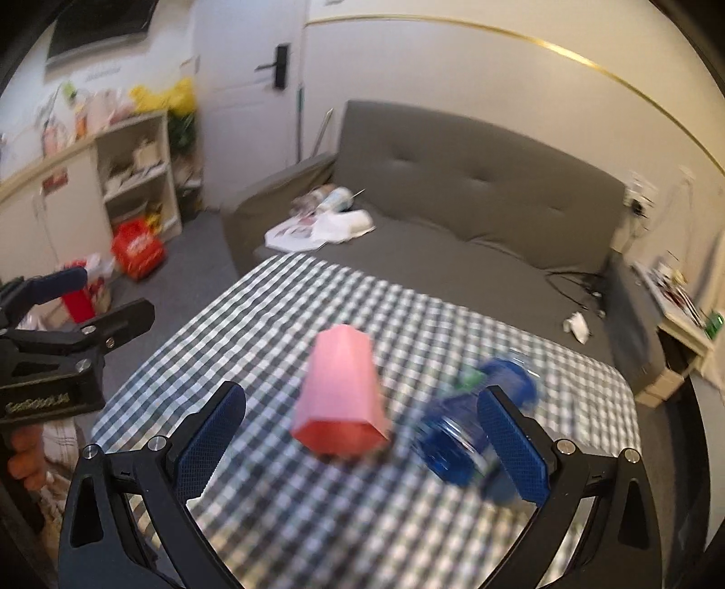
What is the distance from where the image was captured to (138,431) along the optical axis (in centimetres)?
17.5

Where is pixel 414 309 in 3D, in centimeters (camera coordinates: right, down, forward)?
(6.4, 0.6, 33.7)

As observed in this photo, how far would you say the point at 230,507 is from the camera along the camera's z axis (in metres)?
0.150

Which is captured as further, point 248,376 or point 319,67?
point 319,67

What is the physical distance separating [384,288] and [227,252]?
1.233 meters

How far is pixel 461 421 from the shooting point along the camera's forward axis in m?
0.161

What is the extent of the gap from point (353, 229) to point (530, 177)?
0.651 metres

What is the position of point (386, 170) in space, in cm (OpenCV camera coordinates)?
(9.3, -51.7, 98.2)

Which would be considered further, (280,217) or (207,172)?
(207,172)

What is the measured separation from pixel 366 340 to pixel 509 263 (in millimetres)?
822

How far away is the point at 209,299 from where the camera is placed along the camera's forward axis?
105.5 cm

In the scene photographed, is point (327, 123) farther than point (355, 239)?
Yes

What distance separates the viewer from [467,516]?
0.160 metres

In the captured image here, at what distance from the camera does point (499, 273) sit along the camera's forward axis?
0.810m

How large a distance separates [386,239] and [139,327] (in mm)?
838

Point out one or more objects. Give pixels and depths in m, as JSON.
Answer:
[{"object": "grey sofa", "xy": [476, 213], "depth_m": 0.912}, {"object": "blue bottle", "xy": [471, 431], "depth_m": 0.155}, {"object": "pink cup", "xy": [340, 399], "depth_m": 0.175}]

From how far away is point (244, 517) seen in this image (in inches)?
5.76

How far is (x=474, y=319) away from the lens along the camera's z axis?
0.332 m
